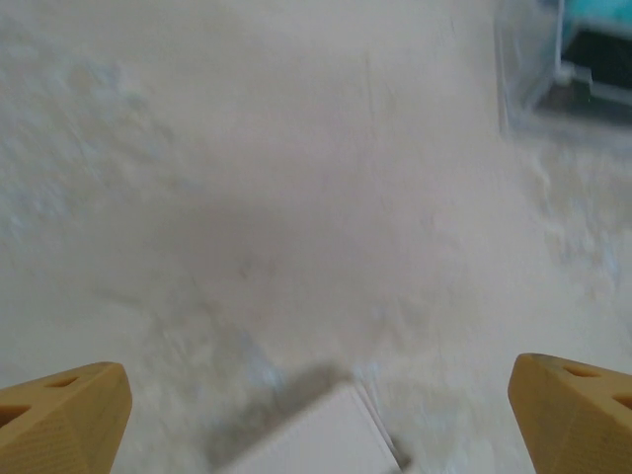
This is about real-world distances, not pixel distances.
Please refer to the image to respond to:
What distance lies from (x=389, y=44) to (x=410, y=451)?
0.241m

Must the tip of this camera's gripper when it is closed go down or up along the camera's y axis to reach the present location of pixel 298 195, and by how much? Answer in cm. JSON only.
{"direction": "up", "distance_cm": 5.6}

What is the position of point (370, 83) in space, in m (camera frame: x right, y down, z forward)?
(0.037, -0.095, 0.242)

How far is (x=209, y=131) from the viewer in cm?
21.2

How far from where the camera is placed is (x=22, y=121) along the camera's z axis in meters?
0.194

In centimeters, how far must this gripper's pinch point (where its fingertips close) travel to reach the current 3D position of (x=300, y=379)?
10.1

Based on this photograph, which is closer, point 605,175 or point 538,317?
point 538,317

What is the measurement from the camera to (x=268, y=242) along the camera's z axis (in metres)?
0.202

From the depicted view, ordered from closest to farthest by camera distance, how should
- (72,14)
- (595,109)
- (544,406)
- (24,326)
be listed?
(544,406) → (24,326) → (72,14) → (595,109)

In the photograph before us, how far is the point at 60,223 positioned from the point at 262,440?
0.141 meters

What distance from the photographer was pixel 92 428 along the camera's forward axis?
0.267 ft

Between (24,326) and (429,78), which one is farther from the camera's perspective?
(429,78)

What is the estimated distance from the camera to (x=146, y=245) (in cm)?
19.0

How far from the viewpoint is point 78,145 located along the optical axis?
0.645ft

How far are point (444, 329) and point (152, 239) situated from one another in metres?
0.160

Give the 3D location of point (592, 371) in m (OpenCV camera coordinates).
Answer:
(0.059, 0.029, 0.079)

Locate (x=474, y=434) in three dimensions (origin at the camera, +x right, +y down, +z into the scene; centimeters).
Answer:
(8.4, 10.3, 19.6)

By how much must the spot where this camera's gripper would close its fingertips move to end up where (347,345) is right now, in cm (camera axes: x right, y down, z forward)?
(1.7, 2.2, 10.2)

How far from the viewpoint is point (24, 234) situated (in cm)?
18.1

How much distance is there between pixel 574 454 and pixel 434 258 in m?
0.149

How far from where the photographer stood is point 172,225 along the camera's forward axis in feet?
0.639

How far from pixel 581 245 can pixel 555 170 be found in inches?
2.02

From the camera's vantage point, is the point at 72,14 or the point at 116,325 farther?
the point at 72,14

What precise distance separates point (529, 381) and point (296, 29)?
9.18 inches

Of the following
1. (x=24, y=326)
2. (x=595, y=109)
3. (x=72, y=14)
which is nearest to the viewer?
(x=24, y=326)

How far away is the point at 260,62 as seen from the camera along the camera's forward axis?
230 millimetres

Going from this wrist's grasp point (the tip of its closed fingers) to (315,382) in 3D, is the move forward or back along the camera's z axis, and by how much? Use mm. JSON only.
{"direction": "forward", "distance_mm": 94}
